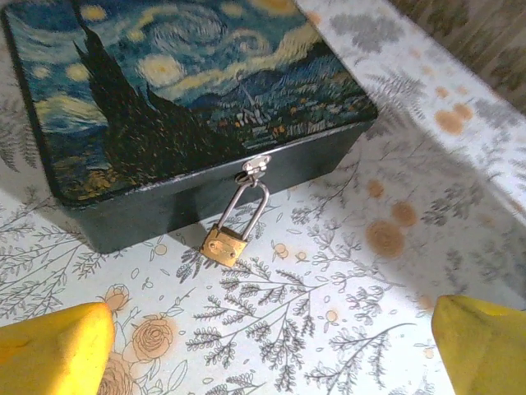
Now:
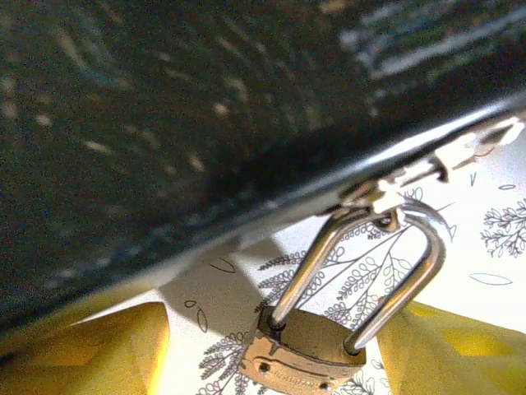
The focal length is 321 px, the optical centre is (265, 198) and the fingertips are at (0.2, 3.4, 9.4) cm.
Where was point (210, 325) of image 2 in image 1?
[186, 243]
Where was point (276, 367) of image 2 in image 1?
[217, 244]
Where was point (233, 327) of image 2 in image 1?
[195, 244]
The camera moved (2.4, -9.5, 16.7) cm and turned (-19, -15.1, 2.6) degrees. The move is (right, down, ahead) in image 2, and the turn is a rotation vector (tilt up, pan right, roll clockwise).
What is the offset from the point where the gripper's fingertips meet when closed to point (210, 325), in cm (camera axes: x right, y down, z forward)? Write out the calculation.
In image 1: (186, 243)
Lens distortion: small
Corrected for the turn = (186, 243) rotated by (19, 15.1, -2.6) degrees = (272, 137)
Shift in y = 137 - 325 = -188 px
Pixels from centre = 137 - 198 = -61 px
Depth = (focal length * move down - pixels from centre * move ahead) / shift = (321 * (-9.5) - (-61) * 16.7) / (-188) = (-3049.5 - (-1018.7)) / (-188) = -2030.8 / (-188) = 10.8 cm
Right of the camera = (x - centre x) * depth / focal length = (210 - 265) * 10.8 / 321 = -1.9 cm
Down from the camera = (y - centre y) * depth / focal length = (325 - 198) * 10.8 / 321 = 4.3 cm
Offset = (right, down, depth) - fingertips = (-1.9, 4.3, 10.8) - (0.2, 3.4, 9.4) = (-2.1, 0.9, 1.4) cm
Between the fingers? maybe
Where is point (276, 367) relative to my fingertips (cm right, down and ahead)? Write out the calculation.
In image 1: (217, 244)
Lens distortion: small
Corrected for the turn = (217, 244) rotated by (19, 15.1, -2.6) degrees = (303, 136)
Shift in y = 136 - 367 = -231 px
Pixels from centre = 136 - 198 = -62 px
Depth = (focal length * move down - pixels from centre * move ahead) / shift = (321 * (-9.5) - (-62) * 16.7) / (-231) = (-3049.5 - (-1035.4)) / (-231) = -2014.1 / (-231) = 8.7 cm
Right of the camera = (x - centre x) * depth / focal length = (276 - 265) * 8.7 / 321 = 0.3 cm
Down from the camera = (y - centre y) * depth / focal length = (367 - 198) * 8.7 / 321 = 4.6 cm
Offset = (right, down, depth) - fingertips = (0.3, 4.6, 8.7) - (0.2, 3.4, 9.4) = (0.1, 1.2, -0.7) cm
Between the fingers? yes
